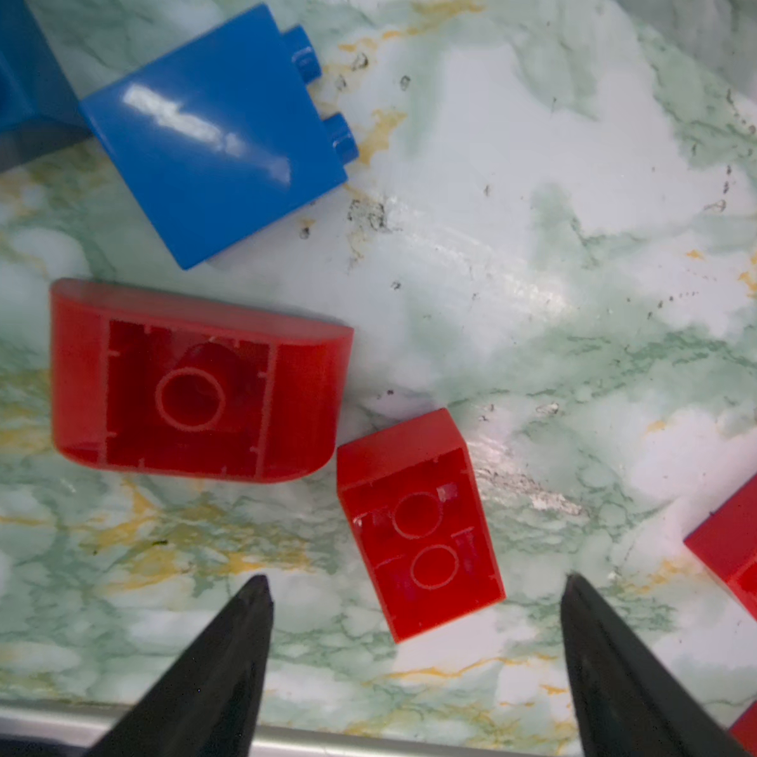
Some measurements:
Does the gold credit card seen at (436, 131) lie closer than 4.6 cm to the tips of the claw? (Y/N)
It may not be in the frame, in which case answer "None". None
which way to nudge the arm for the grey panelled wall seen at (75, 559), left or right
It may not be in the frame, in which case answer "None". None
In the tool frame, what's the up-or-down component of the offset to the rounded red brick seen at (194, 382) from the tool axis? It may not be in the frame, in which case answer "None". 4.1 cm up.
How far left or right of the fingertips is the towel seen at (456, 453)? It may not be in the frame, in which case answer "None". None
